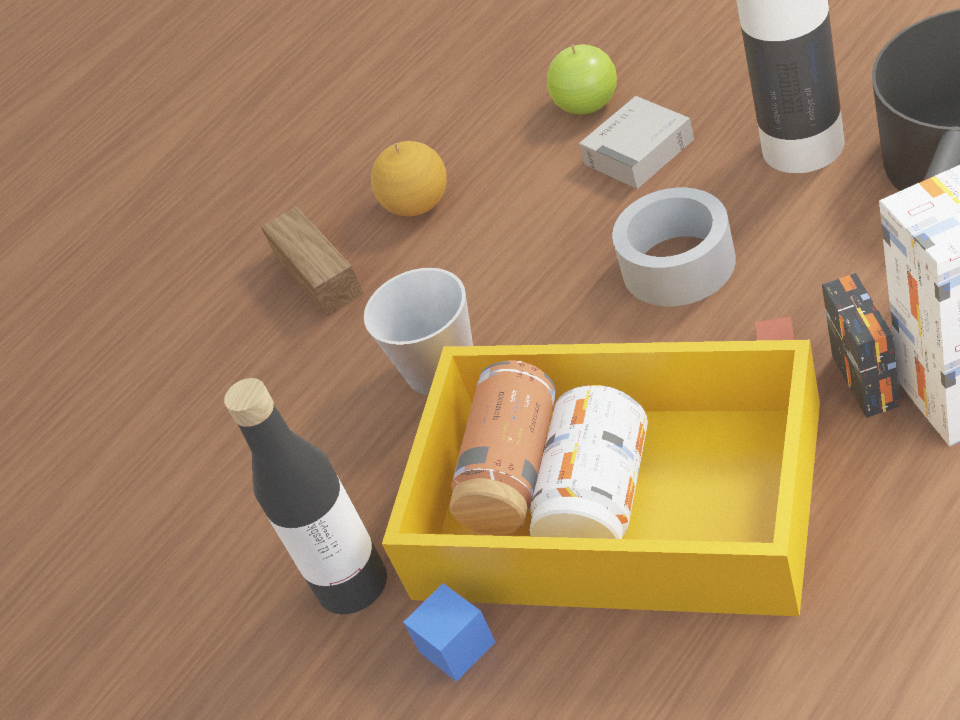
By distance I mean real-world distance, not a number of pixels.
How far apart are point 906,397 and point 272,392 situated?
0.561 metres

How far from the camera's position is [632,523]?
1166 millimetres

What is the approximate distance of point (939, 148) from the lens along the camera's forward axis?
122.1 cm

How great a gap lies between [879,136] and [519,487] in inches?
20.85

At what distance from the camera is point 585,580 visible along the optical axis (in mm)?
1100

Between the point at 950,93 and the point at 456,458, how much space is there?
58.5 centimetres

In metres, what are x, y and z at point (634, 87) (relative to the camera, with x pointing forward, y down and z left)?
(1.546, -0.280, -0.159)

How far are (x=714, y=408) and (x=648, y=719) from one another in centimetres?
28.0

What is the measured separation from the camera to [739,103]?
148.3cm

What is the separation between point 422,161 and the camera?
1454mm

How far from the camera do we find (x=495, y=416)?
115.5 cm

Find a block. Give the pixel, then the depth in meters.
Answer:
[312, 260], 1.430 meters

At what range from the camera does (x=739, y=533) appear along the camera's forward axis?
1.133 meters

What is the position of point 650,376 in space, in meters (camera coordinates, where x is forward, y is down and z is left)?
(1.206, 0.013, -0.137)

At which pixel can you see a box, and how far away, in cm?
(636, 141), 144.0 cm

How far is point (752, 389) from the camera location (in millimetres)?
1191

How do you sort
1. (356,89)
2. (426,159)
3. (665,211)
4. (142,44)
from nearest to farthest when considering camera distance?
(665,211)
(426,159)
(356,89)
(142,44)

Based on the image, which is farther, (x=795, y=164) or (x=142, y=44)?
(x=142, y=44)

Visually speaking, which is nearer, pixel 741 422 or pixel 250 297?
pixel 741 422
